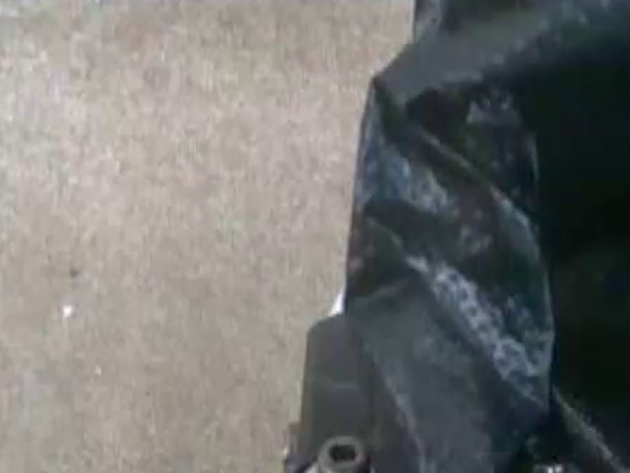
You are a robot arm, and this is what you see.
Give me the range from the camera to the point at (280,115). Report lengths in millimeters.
570 mm
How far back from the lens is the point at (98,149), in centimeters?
53.4 cm
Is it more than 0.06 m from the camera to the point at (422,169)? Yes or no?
yes
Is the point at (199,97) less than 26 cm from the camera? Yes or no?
no
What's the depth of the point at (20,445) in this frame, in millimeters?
451 mm
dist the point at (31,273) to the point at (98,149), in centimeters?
8.7 cm
